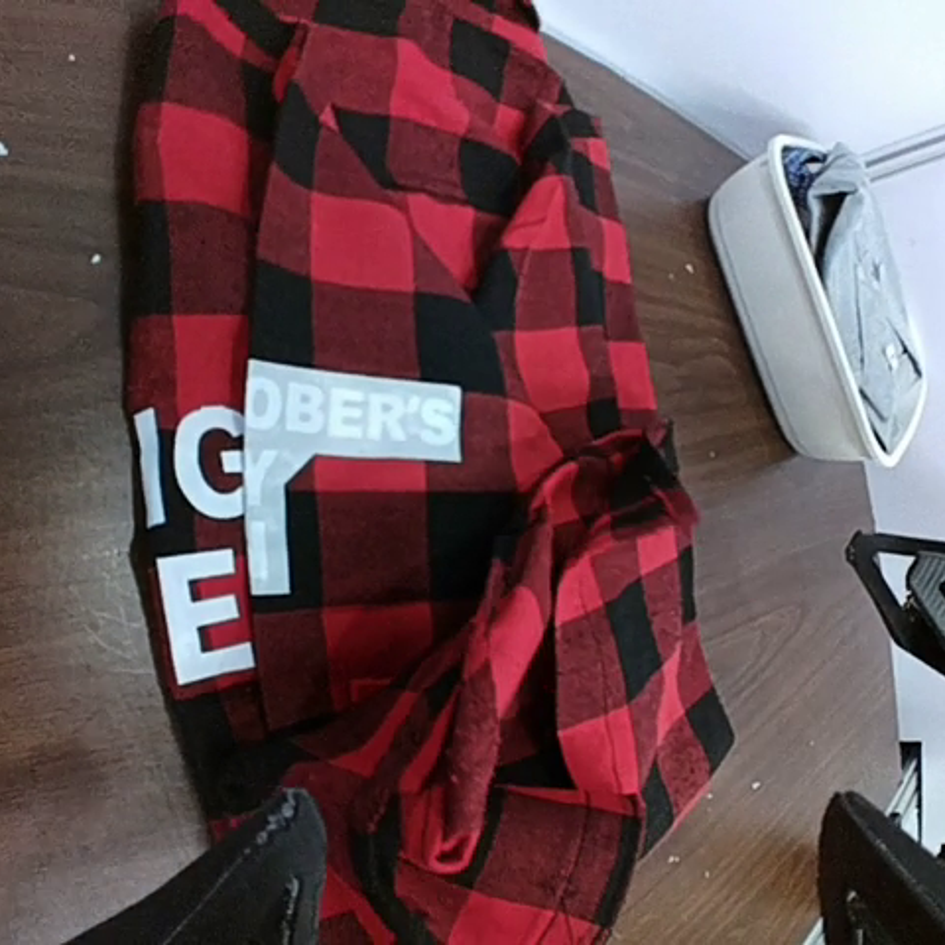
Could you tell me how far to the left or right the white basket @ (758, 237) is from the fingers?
right 0.134 m
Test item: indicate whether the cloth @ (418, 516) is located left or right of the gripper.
left
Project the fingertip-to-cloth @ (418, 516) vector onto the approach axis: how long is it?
about 0.133 m
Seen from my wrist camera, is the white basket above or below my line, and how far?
up 0.073 m
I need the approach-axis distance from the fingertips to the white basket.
about 0.411 m
